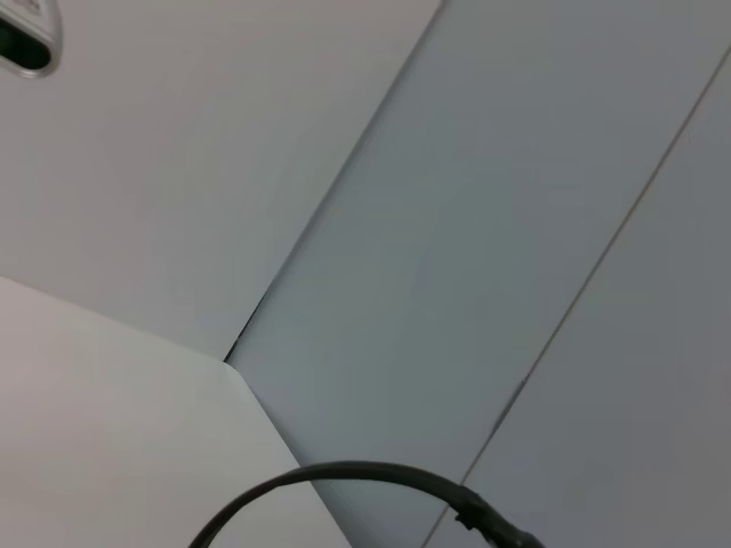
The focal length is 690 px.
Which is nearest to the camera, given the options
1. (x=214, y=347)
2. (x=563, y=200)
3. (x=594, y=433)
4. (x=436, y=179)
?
(x=594, y=433)

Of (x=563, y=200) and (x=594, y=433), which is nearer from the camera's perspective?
(x=594, y=433)

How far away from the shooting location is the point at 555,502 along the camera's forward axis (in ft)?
1.63

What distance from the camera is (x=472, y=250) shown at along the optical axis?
0.65 meters

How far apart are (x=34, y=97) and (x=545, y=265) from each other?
0.50 m

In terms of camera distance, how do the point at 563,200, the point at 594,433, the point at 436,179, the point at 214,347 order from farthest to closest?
the point at 214,347, the point at 436,179, the point at 563,200, the point at 594,433

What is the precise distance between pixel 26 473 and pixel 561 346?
0.38 metres

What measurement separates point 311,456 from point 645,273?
1.209ft

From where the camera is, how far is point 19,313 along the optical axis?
0.64m

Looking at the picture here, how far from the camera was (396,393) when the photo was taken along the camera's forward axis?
0.65m

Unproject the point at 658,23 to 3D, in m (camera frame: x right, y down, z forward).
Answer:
(0.243, -0.215, 0.594)

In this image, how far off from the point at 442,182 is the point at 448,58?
163 mm

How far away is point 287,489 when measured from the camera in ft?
2.03

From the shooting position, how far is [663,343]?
1.599 feet

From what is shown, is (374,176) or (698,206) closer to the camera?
(698,206)

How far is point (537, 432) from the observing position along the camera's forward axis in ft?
1.74

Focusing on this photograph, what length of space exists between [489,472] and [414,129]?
397 mm

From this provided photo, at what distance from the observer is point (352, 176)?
831mm

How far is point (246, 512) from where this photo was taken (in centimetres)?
53.9

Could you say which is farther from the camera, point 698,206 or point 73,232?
point 73,232

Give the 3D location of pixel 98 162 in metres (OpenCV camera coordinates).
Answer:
(-0.279, -0.115, 0.710)

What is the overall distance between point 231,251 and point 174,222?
77mm

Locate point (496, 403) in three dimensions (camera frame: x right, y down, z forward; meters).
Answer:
(0.101, 0.105, 0.567)
